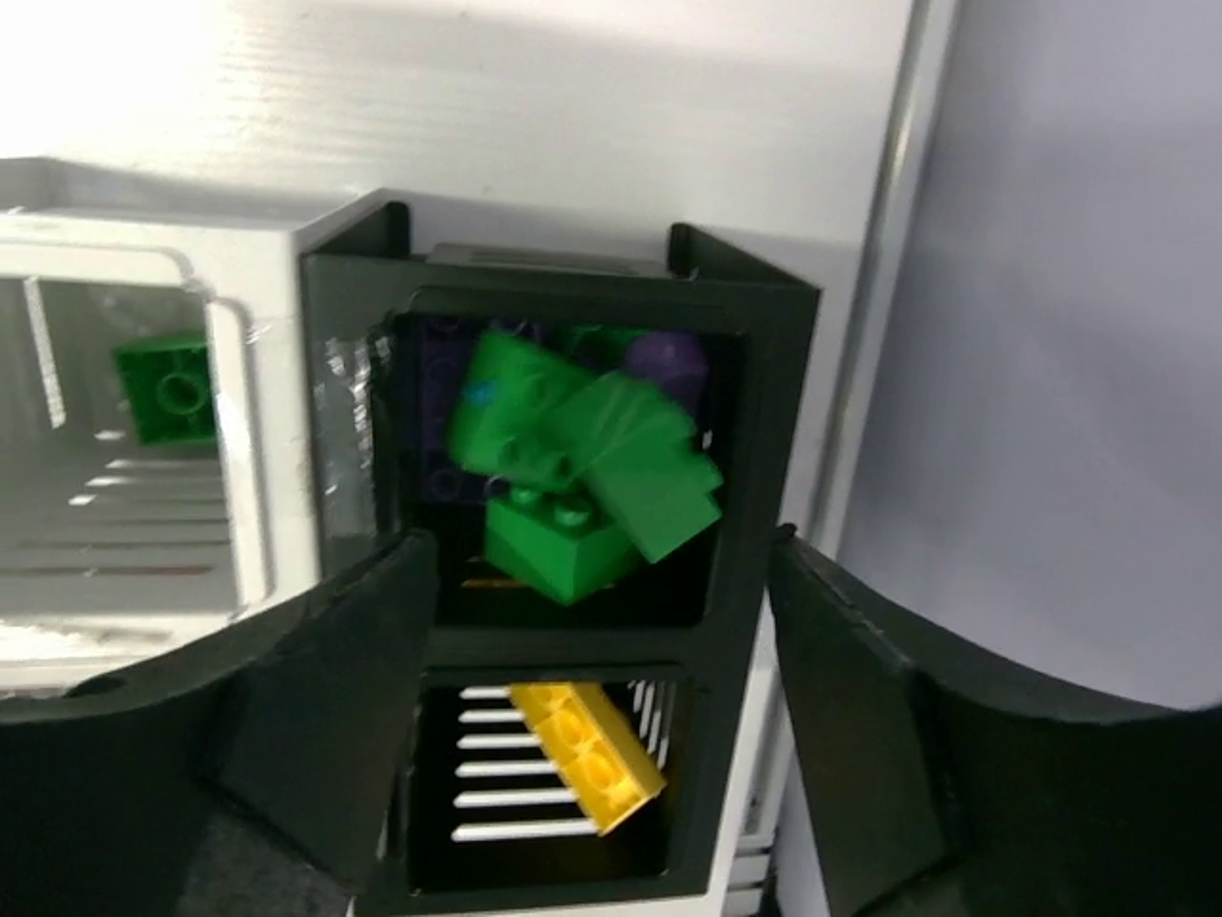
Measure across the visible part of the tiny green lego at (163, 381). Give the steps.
Actual span ≈ 3.4 cm
Endpoints: (158, 336), (170, 444)
Span in the image = √((170 − 158)² + (444 − 336)²) = 109 px
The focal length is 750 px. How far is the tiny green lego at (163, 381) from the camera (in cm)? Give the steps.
Depth = focal length × actual span / span in the image = 750 × 3.4 / 109 = 23.4 cm
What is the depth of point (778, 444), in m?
0.175
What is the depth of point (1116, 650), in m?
0.223
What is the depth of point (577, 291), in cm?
15.4
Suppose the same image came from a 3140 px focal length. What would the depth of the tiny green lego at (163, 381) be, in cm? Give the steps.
Depth = focal length × actual span / span in the image = 3140 × 3.4 / 109 = 97.9 cm
